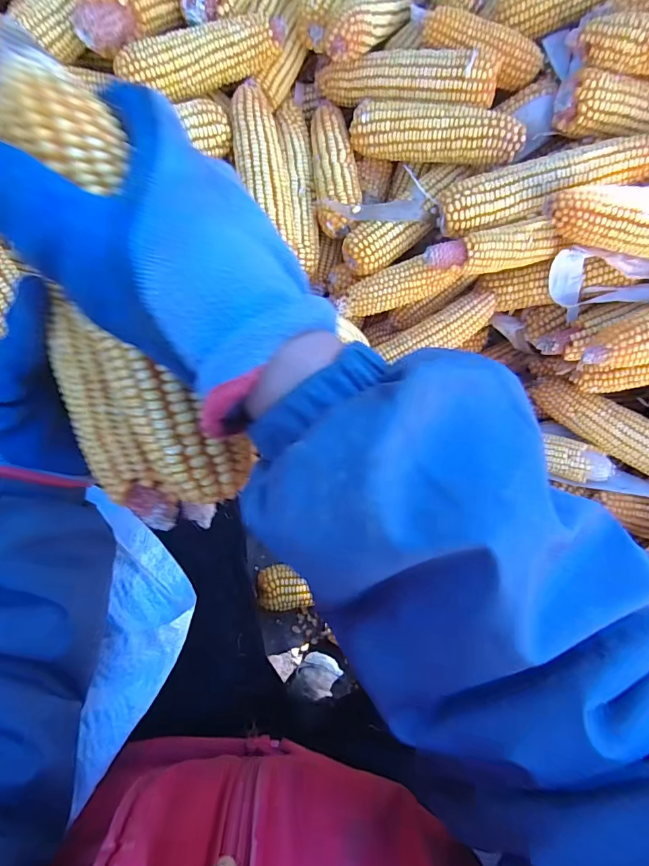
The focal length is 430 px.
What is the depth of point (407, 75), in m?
0.463
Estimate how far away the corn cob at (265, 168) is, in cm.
48.7
